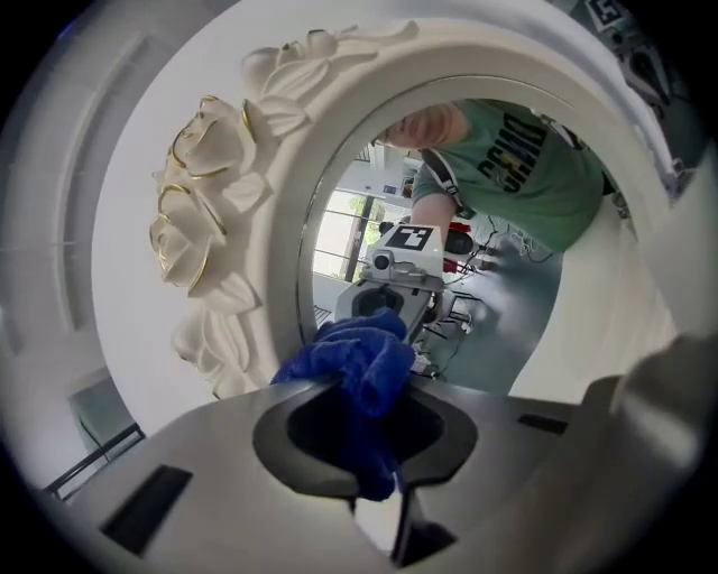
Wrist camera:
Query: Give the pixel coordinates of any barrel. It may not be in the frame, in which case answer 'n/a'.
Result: n/a
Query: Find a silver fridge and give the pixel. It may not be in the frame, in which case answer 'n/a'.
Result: n/a
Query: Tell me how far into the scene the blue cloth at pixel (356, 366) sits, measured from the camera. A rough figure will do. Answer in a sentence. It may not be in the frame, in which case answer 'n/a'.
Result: I'd say 9 cm.
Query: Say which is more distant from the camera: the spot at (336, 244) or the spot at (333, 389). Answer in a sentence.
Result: The spot at (336, 244) is the more distant one.
